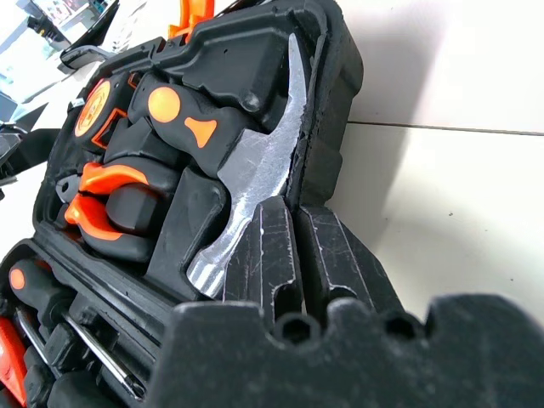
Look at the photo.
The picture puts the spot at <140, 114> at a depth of 18 centimetres.
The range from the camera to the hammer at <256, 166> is 12 centimetres.
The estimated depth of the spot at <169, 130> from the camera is 16 centimetres.
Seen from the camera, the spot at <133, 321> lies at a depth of 14 centimetres.
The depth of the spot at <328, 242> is 7 centimetres.
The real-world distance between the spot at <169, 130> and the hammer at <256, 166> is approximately 6 centimetres.
